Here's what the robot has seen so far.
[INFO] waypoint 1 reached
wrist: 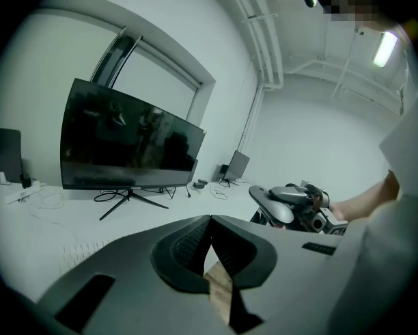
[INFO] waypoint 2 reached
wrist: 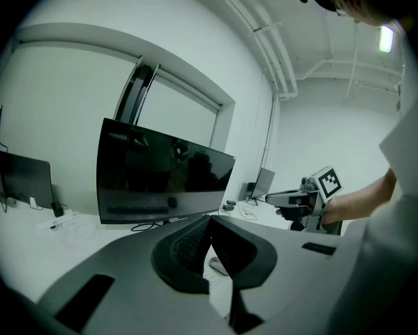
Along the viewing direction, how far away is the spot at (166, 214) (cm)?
approx. 42.1 centimeters
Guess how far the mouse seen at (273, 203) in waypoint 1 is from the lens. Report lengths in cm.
approx. 16.6 centimeters
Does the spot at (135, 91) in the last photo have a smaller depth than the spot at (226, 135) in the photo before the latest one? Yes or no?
yes
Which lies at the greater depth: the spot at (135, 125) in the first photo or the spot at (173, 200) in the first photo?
the spot at (173, 200) in the first photo
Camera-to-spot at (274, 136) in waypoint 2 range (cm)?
approx. 165.3 centimeters
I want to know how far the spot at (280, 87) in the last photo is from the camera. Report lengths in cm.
approx. 139.0 centimeters
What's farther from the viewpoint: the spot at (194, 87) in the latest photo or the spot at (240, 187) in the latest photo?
the spot at (240, 187) in the latest photo
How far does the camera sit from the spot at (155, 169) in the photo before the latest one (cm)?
approx. 45.1 centimeters
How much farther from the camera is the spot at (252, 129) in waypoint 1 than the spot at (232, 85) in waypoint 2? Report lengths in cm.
96.0 centimeters
